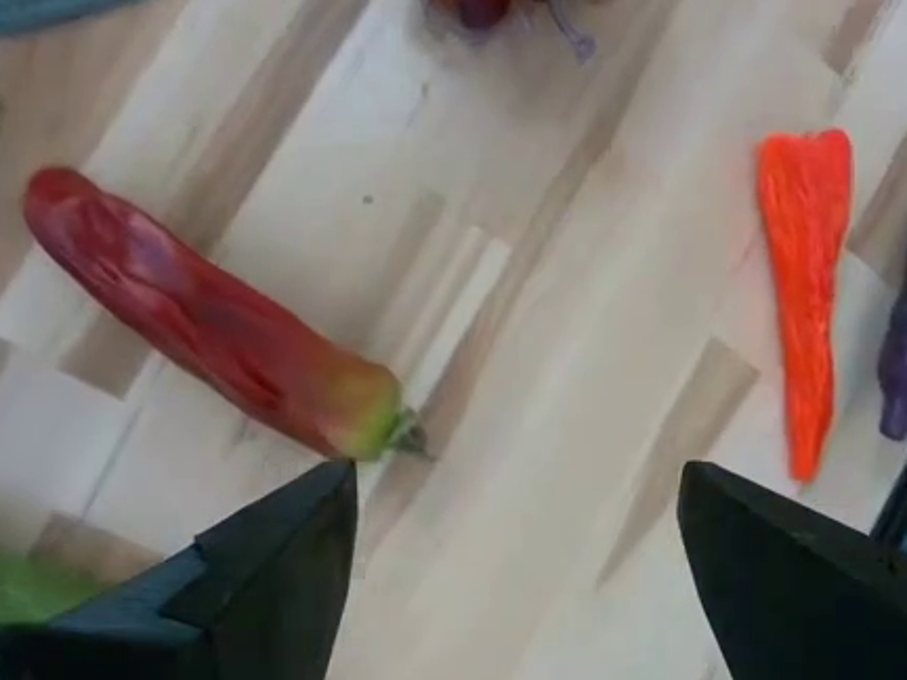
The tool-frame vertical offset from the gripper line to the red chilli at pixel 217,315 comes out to 0.5 centimetres up.
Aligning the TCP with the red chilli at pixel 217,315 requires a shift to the left.
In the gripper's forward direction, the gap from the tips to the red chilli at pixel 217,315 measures 9.1 centimetres.
